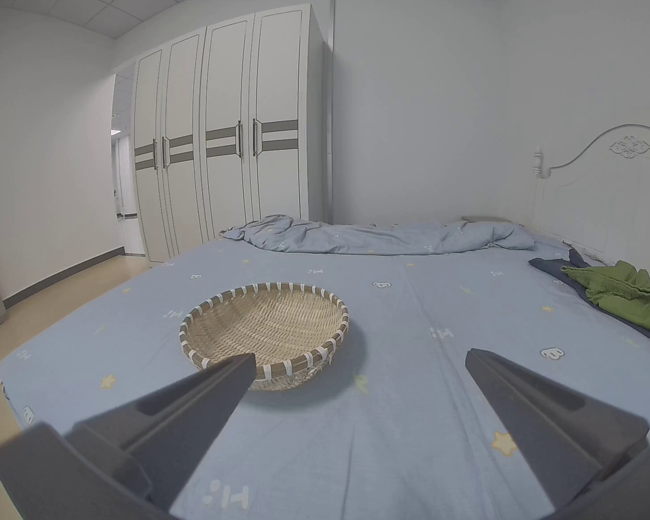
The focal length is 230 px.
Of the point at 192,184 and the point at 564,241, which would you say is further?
the point at 192,184

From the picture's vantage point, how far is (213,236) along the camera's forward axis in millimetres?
1632

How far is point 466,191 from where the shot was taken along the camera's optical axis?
5.415 feet

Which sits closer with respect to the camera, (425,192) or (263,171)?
(263,171)

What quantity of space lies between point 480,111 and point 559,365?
201.6cm

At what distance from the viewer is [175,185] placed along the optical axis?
1.555 metres

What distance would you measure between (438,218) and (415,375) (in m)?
1.737

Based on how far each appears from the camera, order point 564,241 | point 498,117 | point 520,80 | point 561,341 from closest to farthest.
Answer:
point 561,341 → point 564,241 → point 520,80 → point 498,117

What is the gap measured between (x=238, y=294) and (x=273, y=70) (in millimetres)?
1437

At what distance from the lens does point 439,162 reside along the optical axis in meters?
1.622

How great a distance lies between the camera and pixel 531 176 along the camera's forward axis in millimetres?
1139

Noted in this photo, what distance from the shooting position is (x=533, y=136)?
1035mm

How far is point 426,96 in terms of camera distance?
1462 mm

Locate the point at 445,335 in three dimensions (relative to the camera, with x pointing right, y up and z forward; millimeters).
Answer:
(232, -152, 404)

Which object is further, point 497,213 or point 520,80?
point 497,213

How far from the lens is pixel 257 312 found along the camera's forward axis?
1.605 feet

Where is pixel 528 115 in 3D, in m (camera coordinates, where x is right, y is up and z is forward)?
(1.408, 1.025, 1.047)

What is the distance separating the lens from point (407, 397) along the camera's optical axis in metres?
0.290

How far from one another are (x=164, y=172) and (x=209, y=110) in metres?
0.600

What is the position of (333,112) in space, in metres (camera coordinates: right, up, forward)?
(0.036, 1.181, 1.648)

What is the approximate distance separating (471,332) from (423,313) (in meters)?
0.117

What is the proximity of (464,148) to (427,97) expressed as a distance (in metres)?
0.520

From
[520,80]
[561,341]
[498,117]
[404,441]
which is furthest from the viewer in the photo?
[498,117]
